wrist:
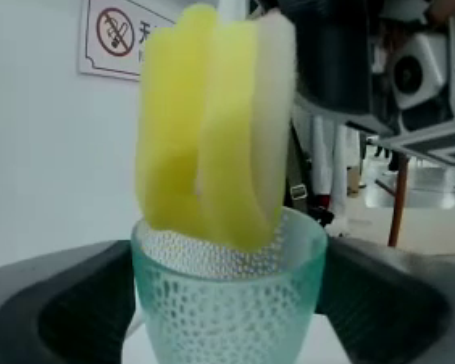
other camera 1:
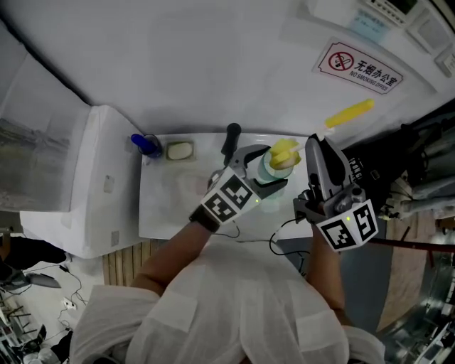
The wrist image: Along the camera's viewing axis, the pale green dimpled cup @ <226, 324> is 6 centimetres out.
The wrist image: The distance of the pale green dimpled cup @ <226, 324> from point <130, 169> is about 31 centimetres.
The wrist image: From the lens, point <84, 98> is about 24 centimetres away.
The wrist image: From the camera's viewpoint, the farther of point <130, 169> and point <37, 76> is point <130, 169>.
